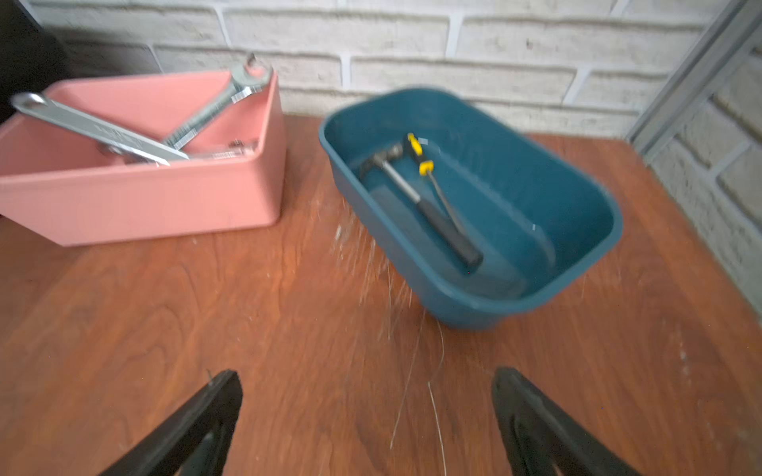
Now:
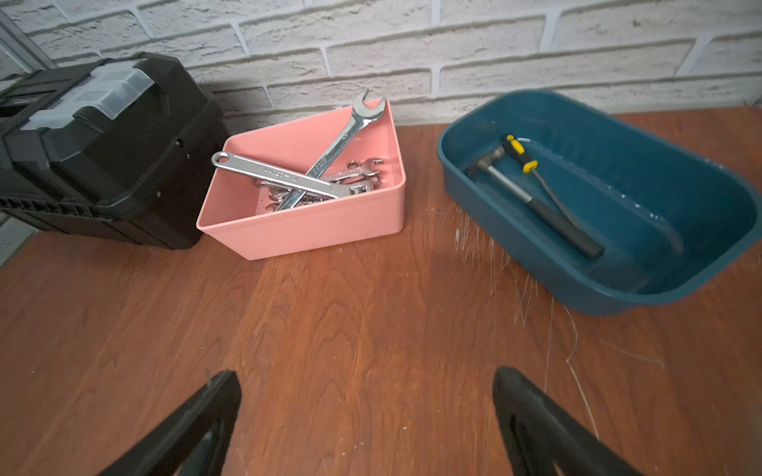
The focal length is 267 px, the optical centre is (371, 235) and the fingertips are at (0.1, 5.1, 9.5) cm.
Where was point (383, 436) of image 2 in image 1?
out of view
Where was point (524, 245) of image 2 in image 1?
[392, 244]
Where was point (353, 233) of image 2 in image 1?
[208, 218]
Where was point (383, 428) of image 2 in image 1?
out of view
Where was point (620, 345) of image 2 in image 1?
[487, 366]
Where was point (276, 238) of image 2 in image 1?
[95, 214]
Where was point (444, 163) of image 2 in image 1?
[324, 147]
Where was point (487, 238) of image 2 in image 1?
[369, 238]
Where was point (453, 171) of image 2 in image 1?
[332, 156]
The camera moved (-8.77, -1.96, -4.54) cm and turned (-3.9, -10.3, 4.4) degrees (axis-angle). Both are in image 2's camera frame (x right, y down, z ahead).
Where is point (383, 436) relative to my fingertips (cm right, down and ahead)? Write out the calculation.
Match in image 1: out of view, so can't triangulate
Depth by eye ≈ 22.9 cm
Right of the camera ≈ 1.1 cm
Down from the camera ≈ 16.1 cm
From the fingertips = (right, down, depth) - fingertips = (1.1, 16.1, 22.9) - (0.1, 5.1, 9.5) = (1.0, 11.0, 13.4) cm
If I closed now, would that point be between the fingertips? no
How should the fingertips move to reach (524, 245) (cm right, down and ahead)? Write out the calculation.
Match in image 1: (392, 244)
Lens distortion: small
With the camera's turn undone = (392, 244) rotated by (3.9, 10.3, -4.4) degrees = (441, 222)
Shift in x = 441 - 524 = -83 px
Pixels from centre = 441 - 371 = 70 px
Depth = (focal length × move right - pixels from centre × move ahead) / shift = (267 × (-8.77) - 70 × (-4.54)) / (-83) = (-2341.59 - (-317.8)) / (-83) = -2023.79 / (-83) = 24.4 cm
Right of the camera = (x - centre x) × depth / focal length = (524 - 371) × 24.4 / 267 = 14.0 cm
Down from the camera = (y - centre y) × depth / focal length = (245 - 235) × 24.4 / 267 = 0.9 cm
From the fingertips = (right, down, depth) - fingertips = (14.0, 0.9, 24.4) - (0.1, 5.1, 9.5) = (13.9, -4.2, 14.9) cm
If I closed now, would that point be between the fingertips? no
